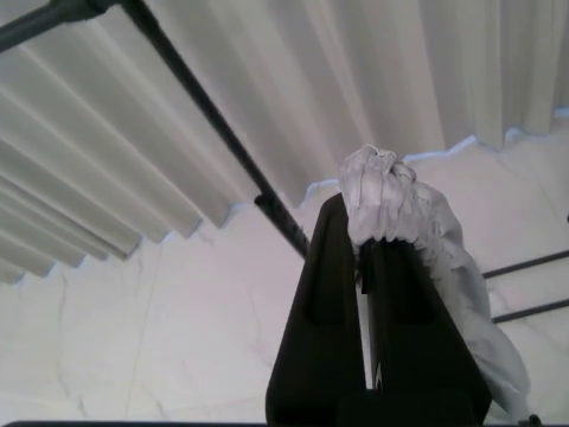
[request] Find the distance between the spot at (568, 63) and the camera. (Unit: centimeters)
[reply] The estimated depth of the spot at (568, 63) from the camera is 115.8 centimeters.
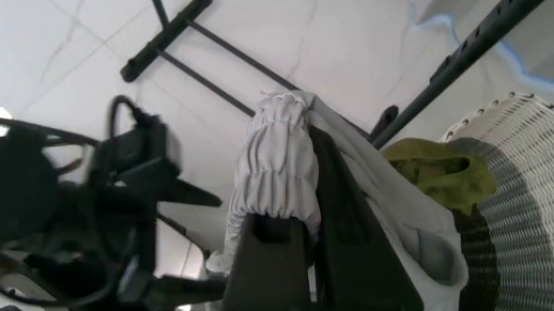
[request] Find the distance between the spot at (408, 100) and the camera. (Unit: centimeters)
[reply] The estimated depth of the spot at (408, 100) from the camera is 107.5 centimeters.
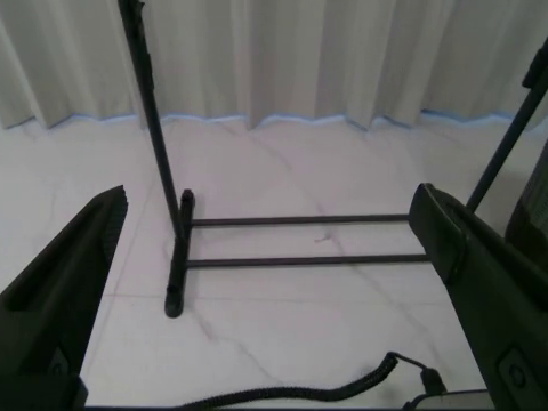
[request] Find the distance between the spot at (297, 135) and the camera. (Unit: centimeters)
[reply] The estimated depth of the spot at (297, 135) from the camera is 139.1 centimeters.
